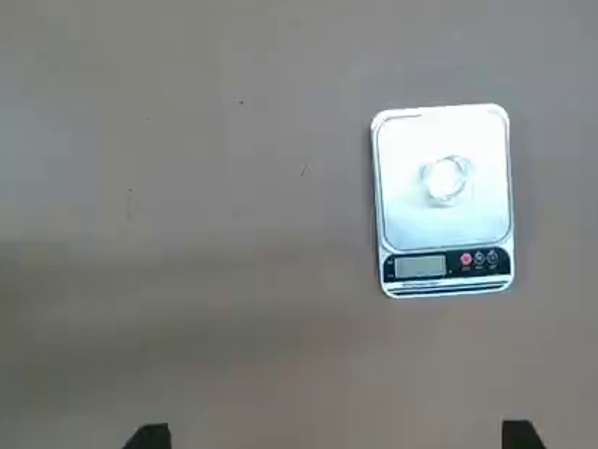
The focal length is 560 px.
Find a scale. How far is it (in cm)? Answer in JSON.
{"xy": [443, 186], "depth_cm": 58.9}
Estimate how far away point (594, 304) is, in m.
0.64
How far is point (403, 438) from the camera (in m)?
0.65
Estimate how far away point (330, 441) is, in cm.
65.2
